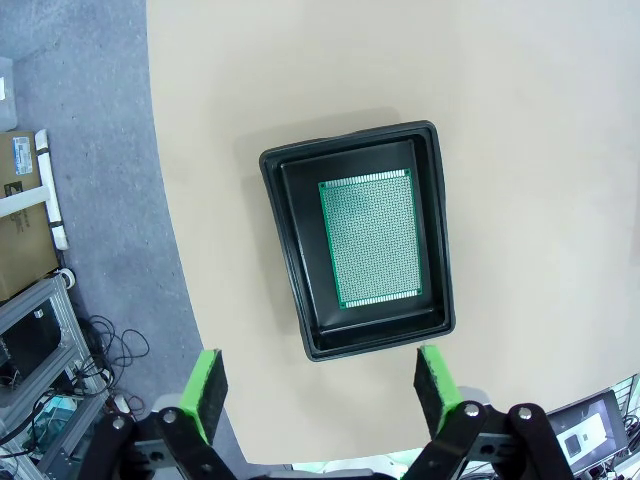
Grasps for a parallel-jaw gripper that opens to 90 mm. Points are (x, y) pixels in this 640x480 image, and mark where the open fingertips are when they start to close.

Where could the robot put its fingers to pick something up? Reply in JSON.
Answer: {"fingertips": [[414, 234], [450, 227]]}

